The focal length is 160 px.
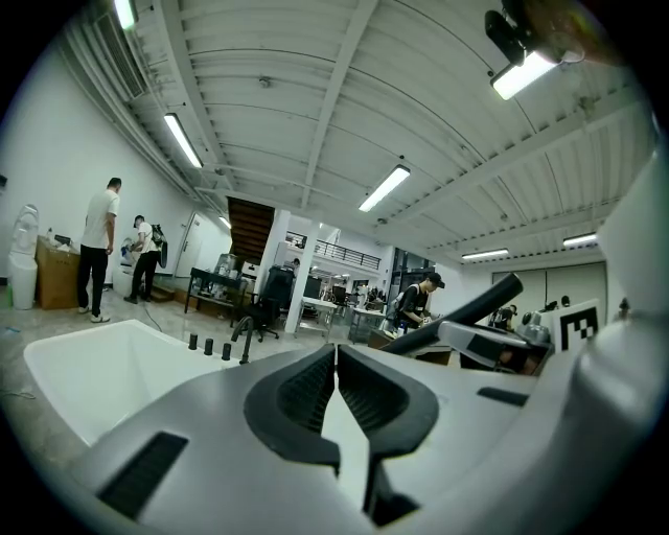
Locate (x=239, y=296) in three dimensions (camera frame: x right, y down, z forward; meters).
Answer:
(-1.918, 0.603, 2.950)

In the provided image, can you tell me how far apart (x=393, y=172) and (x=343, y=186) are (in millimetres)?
1183

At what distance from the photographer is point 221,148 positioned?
6.542ft

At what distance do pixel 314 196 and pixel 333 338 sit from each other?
10.560 ft

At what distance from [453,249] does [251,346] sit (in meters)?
4.898

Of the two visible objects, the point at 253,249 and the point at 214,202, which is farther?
the point at 253,249

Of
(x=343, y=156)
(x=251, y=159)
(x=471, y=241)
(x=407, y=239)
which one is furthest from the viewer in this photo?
(x=407, y=239)

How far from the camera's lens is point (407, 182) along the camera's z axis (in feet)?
7.118

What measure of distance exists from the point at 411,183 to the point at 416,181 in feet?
0.321

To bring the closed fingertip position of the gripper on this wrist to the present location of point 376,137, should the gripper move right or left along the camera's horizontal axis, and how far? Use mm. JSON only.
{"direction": "right", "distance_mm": 513}

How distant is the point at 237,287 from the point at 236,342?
1012 mm

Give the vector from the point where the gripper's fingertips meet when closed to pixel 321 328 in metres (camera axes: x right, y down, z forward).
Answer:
(-0.258, 1.245, 3.078)

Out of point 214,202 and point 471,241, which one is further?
point 214,202

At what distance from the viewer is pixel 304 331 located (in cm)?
347.9

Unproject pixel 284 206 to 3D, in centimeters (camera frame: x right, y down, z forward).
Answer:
(-110.5, -138.6, 339.3)

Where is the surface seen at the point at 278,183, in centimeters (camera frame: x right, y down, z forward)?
(-112.8, -173.0, 294.8)

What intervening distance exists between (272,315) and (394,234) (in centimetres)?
358.6

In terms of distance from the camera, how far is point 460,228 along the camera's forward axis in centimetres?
287.1

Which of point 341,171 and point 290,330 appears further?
point 290,330

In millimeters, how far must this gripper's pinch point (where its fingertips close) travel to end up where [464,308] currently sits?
159

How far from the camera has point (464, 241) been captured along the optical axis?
3.304 metres

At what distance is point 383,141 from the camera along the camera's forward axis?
158.5cm

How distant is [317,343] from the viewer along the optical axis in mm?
2936

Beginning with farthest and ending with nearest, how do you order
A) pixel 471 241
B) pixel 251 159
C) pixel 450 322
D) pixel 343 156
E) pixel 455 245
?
pixel 455 245 → pixel 471 241 → pixel 251 159 → pixel 343 156 → pixel 450 322

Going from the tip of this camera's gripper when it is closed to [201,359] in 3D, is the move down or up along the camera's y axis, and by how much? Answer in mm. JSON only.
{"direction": "down", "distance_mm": 432}

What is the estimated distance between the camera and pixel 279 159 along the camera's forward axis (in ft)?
7.373

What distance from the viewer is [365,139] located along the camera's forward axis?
1.620m
